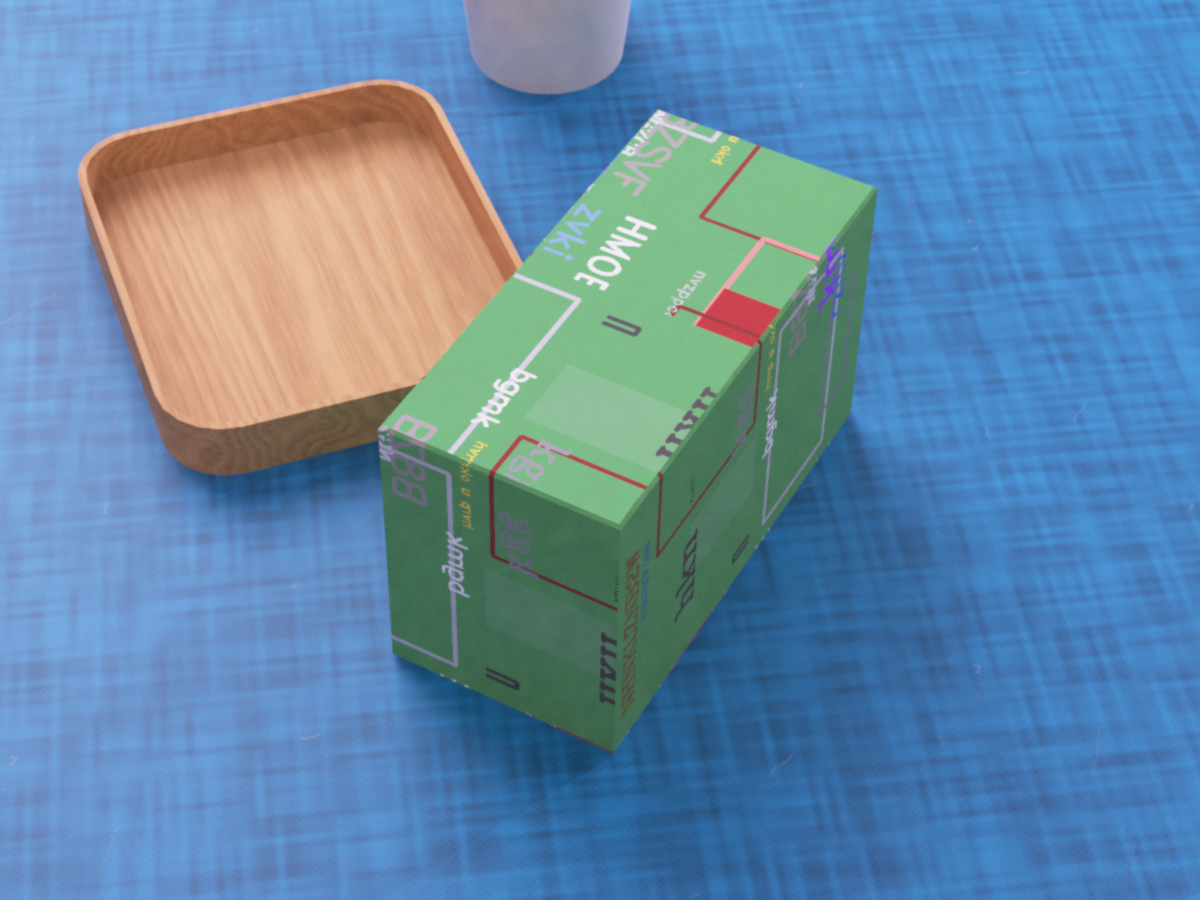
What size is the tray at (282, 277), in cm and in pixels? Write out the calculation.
Actual size ≈ 10.6 cm
Edge pixels: (119, 318), (501, 223)
Size in pixels = √((501 - 119)² + (318 - 223)²) = 394 px
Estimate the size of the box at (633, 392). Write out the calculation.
Actual size ≈ 15.0 cm
Edge pixels: (438, 673), (796, 159)
Size in pixels = √((796 - 438)² + (673 - 159)²) = 626 px
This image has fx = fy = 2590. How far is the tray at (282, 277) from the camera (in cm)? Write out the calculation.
Depth = focal length · actual size / size in pixels = 2590 · 10.6 / 394 = 69.7 cm
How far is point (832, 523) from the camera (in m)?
0.648
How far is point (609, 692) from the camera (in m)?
0.580
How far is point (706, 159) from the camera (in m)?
0.625
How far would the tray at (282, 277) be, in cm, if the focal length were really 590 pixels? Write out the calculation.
Depth = focal length · actual size / size in pixels = 590 · 10.6 / 394 = 15.9 cm
